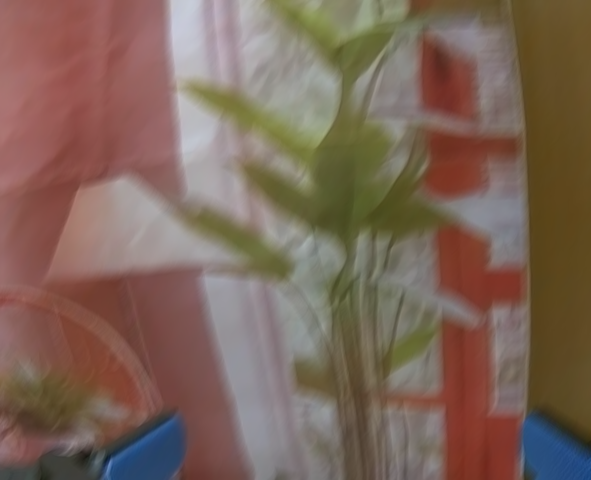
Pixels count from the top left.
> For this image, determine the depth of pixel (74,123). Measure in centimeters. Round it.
59 centimetres
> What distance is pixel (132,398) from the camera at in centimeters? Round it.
69 centimetres
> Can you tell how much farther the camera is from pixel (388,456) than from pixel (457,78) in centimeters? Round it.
12 centimetres
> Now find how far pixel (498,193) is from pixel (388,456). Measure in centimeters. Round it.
37 centimetres
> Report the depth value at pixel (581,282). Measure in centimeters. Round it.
55 centimetres
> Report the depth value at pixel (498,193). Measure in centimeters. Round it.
54 centimetres
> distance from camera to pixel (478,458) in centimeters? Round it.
61 centimetres
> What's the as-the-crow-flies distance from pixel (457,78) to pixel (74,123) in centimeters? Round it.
45 centimetres
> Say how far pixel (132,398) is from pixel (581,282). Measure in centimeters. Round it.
62 centimetres
